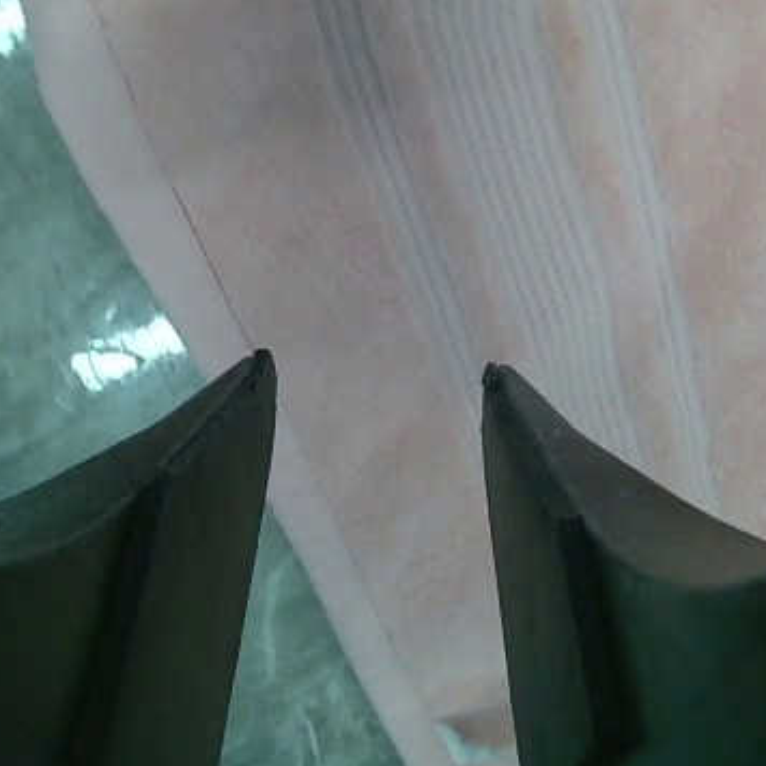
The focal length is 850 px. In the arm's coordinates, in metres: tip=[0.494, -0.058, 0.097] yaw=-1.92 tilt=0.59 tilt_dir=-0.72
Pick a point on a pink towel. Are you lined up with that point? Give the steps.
Pink towel: at (663, 84)
Spot straight below the gripper: (319, 247)
Error right in the image ≈ 0.094 m
Error up in the image ≈ 0.041 m
Image right, in the arm's axes = (cos(yaw), sin(yaw)) = (cos(-1.92), sin(-1.92)) = (-0.342, -0.940)
Image up, in the arm's axes = (-sin(yaw), cos(yaw)) = (0.940, -0.342)
Move = error right * image right + error up * image up = 0.094 * (-0.342, -0.940) + 0.041 * (0.940, -0.342) = (0.006, -0.102) m
New position = tip + move = (0.494, -0.058) + (0.006, -0.102) = (0.500, -0.160) m
Distance to move = sqrt(0.006^2 + (-0.102)^2) = 0.102 m
Lined up (within 0.02 m)? 0.102 >= 0.02, so no
